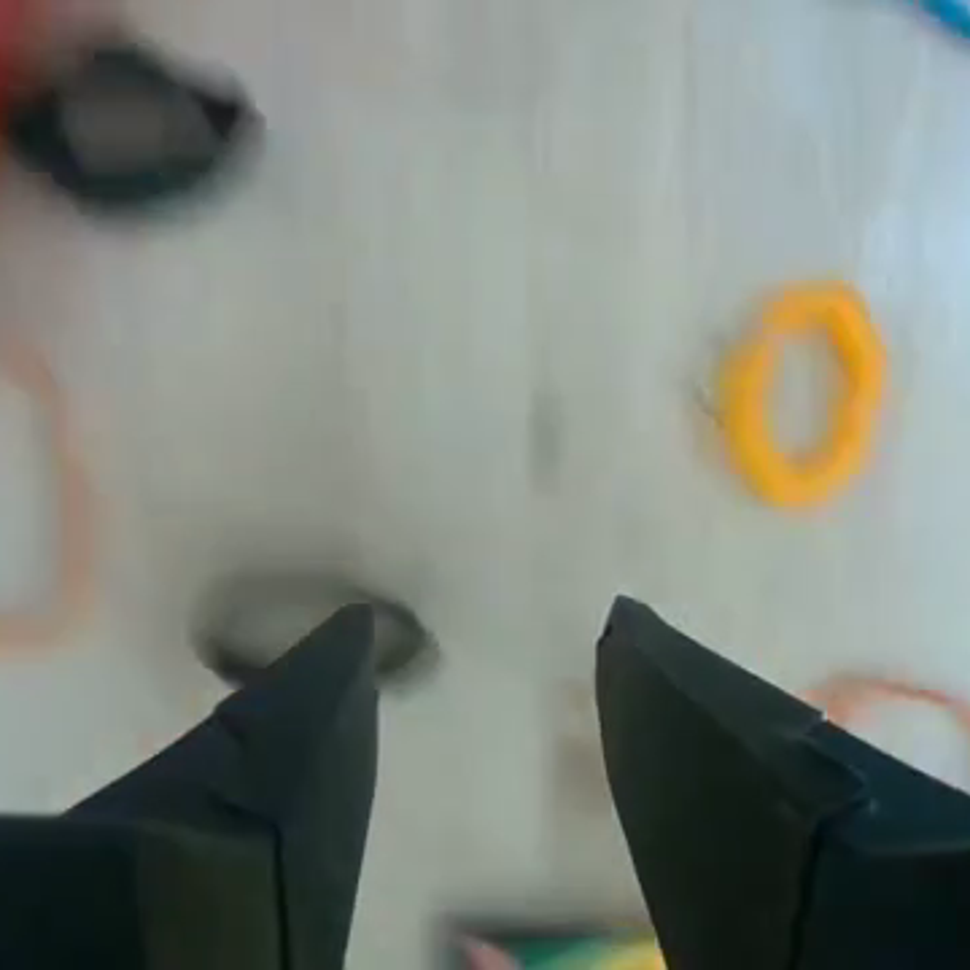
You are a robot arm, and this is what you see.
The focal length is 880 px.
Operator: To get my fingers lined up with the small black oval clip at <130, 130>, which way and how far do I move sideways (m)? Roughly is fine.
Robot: left 0.07 m
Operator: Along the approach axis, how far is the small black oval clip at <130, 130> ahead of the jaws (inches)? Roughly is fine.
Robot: 4 in
